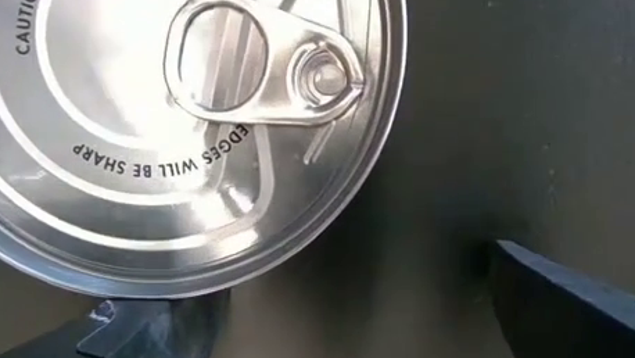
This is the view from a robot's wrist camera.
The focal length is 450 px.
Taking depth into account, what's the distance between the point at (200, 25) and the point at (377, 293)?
2.7 in.
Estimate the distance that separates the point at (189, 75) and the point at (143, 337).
2.0 in.
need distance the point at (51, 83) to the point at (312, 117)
2.0 in.
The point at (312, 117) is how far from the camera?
3.5 in.
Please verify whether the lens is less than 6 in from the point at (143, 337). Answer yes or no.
Yes.
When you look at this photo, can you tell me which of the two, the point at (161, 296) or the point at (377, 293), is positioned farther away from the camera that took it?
The point at (377, 293).
